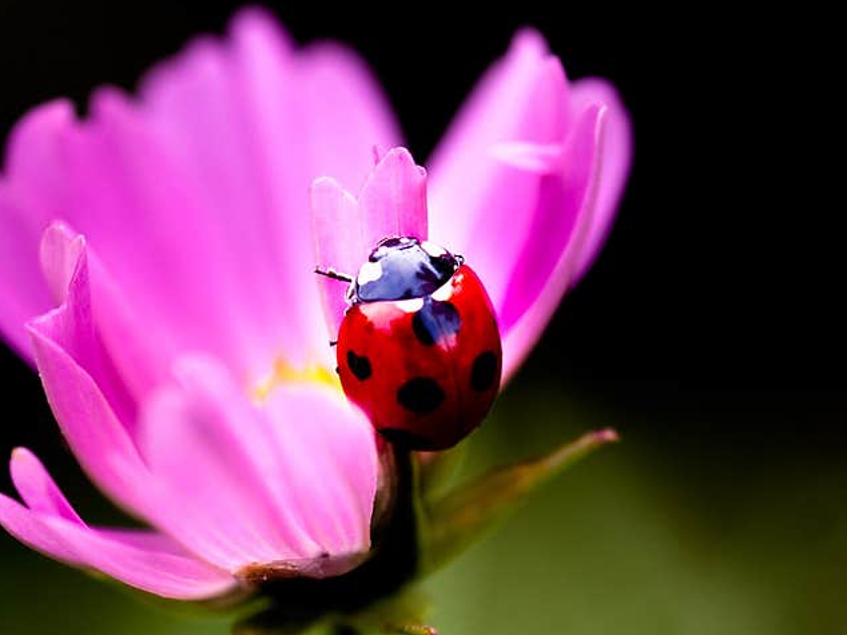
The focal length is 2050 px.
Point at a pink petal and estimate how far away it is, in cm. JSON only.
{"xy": [269, 155], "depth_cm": 8.4}
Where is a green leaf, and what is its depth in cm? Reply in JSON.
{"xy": [489, 499], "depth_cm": 6.4}
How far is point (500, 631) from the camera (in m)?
0.097
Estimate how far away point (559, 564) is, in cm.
9.9
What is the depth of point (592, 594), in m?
0.097
